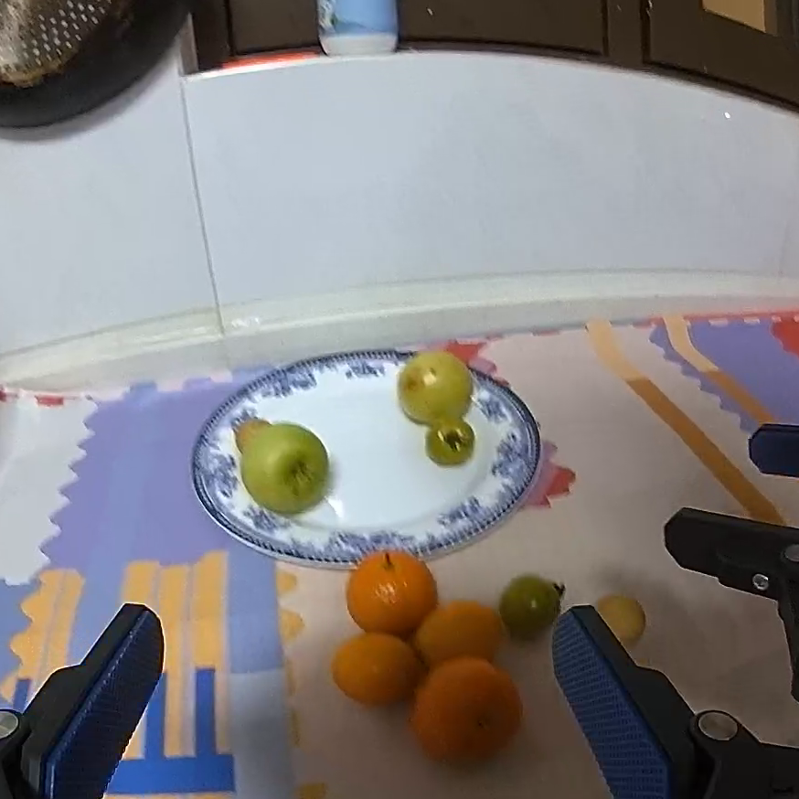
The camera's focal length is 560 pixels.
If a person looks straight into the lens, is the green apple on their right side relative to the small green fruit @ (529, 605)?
yes
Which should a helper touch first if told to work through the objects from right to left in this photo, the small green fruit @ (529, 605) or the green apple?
the small green fruit
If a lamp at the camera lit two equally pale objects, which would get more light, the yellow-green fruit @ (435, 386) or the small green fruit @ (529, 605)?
the small green fruit
